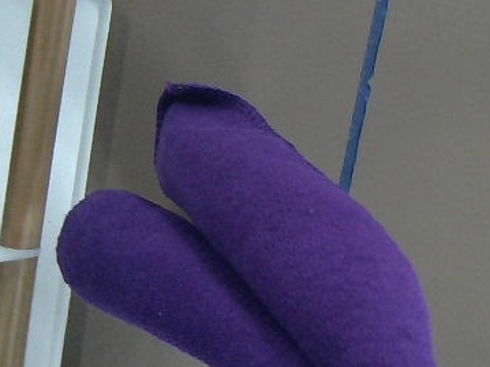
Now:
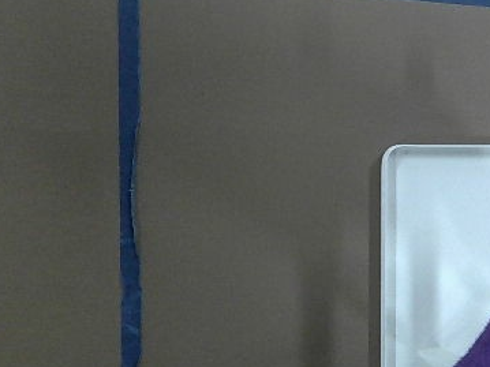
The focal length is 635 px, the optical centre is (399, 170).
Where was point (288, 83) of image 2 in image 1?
out of view
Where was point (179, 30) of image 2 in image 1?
out of view
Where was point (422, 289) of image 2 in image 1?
out of view
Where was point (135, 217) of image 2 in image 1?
out of view
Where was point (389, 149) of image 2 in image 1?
out of view
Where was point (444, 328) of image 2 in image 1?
out of view
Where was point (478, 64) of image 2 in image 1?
out of view
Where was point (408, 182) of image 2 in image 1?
out of view
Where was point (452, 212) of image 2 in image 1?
out of view
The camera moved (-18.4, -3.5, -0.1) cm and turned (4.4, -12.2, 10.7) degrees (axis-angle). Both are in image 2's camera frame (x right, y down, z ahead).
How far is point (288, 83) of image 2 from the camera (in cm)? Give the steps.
Match in image 1: out of view, so can't triangulate
Depth by eye ≈ 34.4 cm
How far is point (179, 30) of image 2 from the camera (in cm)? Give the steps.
Match in image 1: out of view, so can't triangulate
Depth by eye ≈ 32.5 cm
